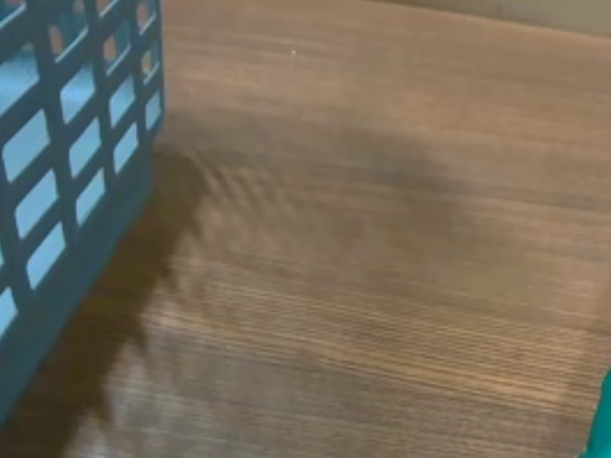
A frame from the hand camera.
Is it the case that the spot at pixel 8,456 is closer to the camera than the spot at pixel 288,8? yes
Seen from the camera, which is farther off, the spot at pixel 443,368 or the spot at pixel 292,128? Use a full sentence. Of the spot at pixel 443,368 and the spot at pixel 292,128, the more remote from the camera is the spot at pixel 292,128.
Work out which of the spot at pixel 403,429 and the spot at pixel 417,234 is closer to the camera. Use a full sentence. When the spot at pixel 403,429 and the spot at pixel 417,234 are compared by distance to the camera, the closer is the spot at pixel 403,429.
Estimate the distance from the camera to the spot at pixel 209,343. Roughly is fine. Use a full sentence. The distance between the lens and the spot at pixel 209,343 is 323 mm.
